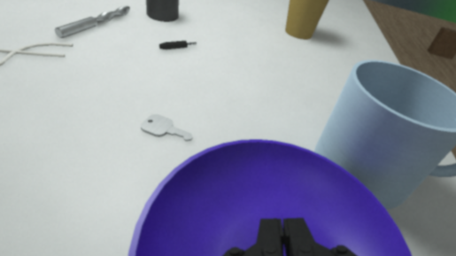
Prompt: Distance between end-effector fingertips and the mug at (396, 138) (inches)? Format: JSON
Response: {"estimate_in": 3.5}

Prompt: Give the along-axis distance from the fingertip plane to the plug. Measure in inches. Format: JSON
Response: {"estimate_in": 7.7}

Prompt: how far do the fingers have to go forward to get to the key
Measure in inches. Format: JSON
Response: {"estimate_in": 3.2}

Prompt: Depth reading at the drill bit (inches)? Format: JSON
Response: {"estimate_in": 12.7}

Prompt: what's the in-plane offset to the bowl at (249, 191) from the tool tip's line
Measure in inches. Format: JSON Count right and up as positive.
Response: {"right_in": -0.8, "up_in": 0.1}

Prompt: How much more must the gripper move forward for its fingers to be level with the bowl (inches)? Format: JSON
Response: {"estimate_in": 1.7}

